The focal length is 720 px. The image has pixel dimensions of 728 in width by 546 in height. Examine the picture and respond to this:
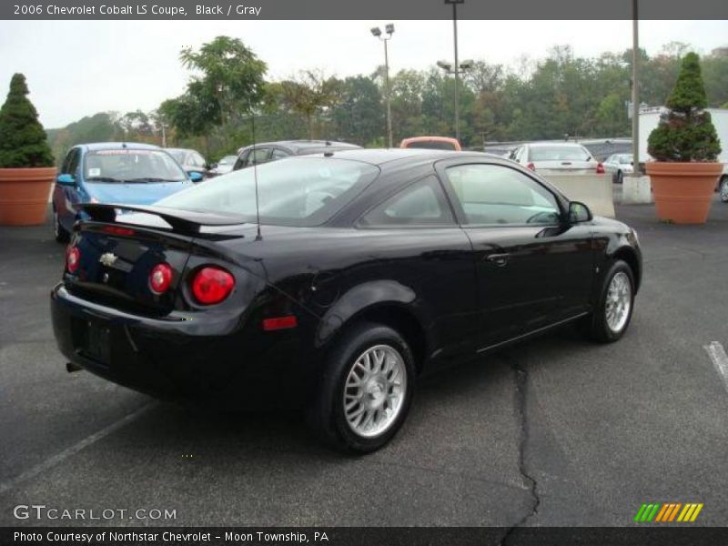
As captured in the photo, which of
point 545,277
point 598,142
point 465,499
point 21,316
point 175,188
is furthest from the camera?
point 598,142

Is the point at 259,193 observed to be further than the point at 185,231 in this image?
Yes

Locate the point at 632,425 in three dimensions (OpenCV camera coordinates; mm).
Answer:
(1485, 842, 3961)

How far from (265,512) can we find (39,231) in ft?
36.5

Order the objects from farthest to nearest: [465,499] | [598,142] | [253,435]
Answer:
[598,142] > [253,435] > [465,499]

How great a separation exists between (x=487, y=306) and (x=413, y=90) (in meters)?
57.6

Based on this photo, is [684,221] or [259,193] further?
[684,221]

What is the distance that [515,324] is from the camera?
4.51 meters

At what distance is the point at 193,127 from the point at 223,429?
77.0ft

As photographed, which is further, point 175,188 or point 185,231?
point 175,188

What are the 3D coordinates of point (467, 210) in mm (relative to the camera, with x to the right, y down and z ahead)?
(625, -377, 4340)

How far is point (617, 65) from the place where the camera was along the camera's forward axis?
3093 inches

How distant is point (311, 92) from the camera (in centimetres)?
2578

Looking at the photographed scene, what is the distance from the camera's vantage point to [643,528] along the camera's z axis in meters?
2.94

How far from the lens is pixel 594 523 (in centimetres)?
296

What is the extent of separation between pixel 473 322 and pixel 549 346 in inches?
63.1

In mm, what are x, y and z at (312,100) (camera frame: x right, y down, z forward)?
(-1774, -5949, 24750)

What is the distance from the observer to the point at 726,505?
122 inches

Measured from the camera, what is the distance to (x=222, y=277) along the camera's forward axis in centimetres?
316

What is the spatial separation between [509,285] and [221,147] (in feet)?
74.8

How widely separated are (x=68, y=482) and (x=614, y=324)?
4106mm

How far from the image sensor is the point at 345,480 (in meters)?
3.30

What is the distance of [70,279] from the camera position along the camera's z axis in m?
3.79
